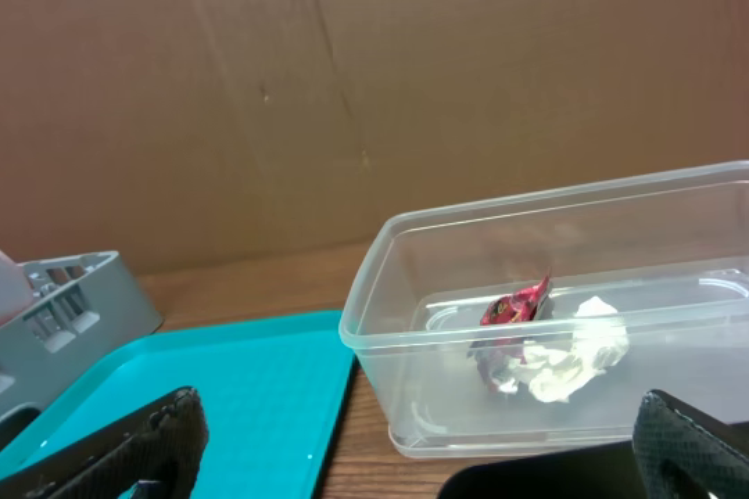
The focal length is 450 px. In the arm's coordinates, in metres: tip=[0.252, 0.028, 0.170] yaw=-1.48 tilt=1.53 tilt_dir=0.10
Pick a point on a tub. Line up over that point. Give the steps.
Tub: at (436, 319)
Spot straight below the gripper: below the picture
Gap right in the picture: about -0.025 m
Gap up in the picture: about 0.294 m
Picture right, in the arm's axes = (cos(yaw), sin(yaw)) = (cos(-1.48), sin(-1.48)) = (0.091, -0.996)
Picture up, in the arm's axes = (-sin(yaw), cos(yaw)) = (0.996, 0.091)
Move = gap right * picture right + gap up * picture up = -0.025 * (0.091, -0.996) + 0.294 * (0.996, 0.091) = (0.291, 0.052) m
Goal = tip + move = (0.252, 0.028) + (0.291, 0.052) = (0.543, 0.080) m
Length of the move = sqrt(0.291^2 + 0.052^2) = 0.296 m
Lined up to begin with (within 0.02 m)? 0.296 >= 0.02, so no
